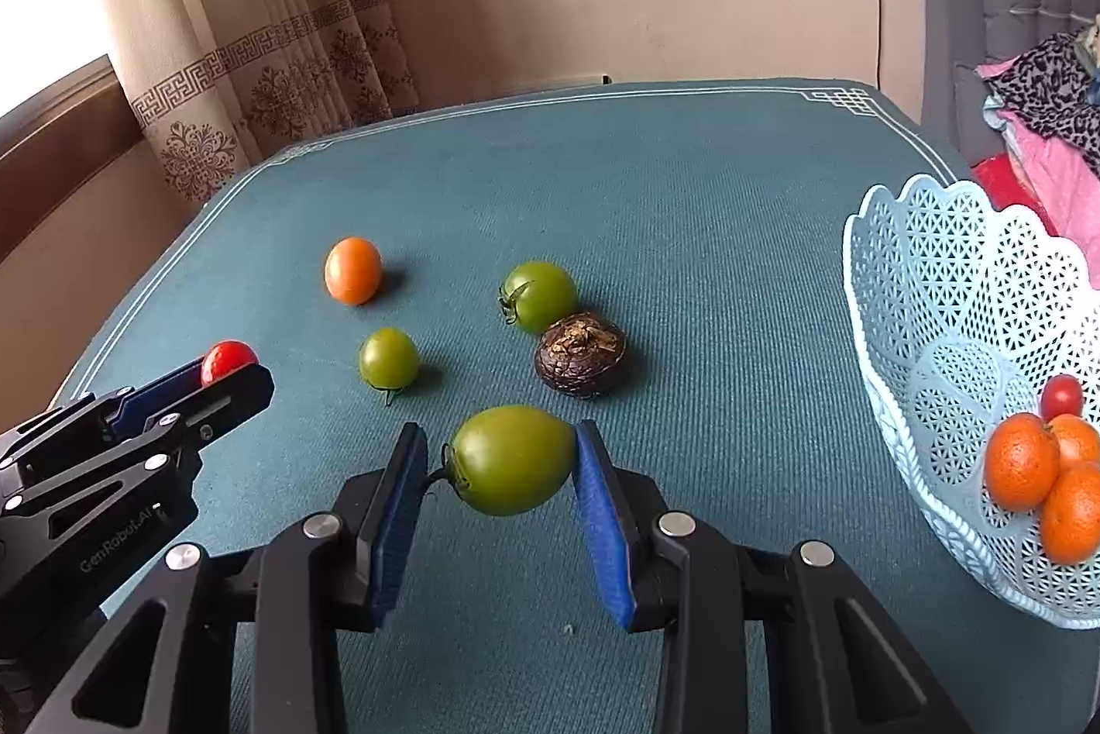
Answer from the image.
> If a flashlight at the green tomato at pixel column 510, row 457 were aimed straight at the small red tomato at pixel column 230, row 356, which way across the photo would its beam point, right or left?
left
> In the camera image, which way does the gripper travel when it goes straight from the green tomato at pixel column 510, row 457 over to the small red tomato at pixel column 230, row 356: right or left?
left
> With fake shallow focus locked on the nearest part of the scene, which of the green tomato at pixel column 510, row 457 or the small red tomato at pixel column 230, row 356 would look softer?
the small red tomato
